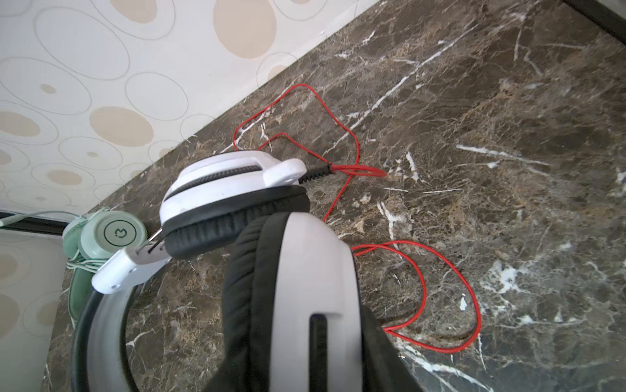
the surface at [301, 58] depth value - 17.1 in
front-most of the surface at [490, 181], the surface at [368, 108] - The surface at [490, 181]
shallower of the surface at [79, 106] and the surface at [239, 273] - The surface at [239, 273]
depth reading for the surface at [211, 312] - 13.7 in
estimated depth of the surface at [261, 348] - 2.4 in
